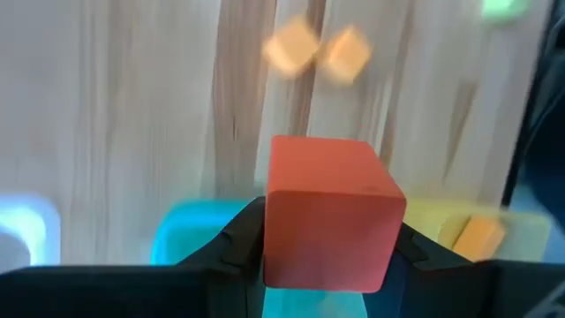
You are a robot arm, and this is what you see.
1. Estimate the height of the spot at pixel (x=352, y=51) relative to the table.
3.0 cm
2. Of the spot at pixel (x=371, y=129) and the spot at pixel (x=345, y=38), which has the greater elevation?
the spot at pixel (x=345, y=38)
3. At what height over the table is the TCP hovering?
14.3 cm
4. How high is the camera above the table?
23.5 cm
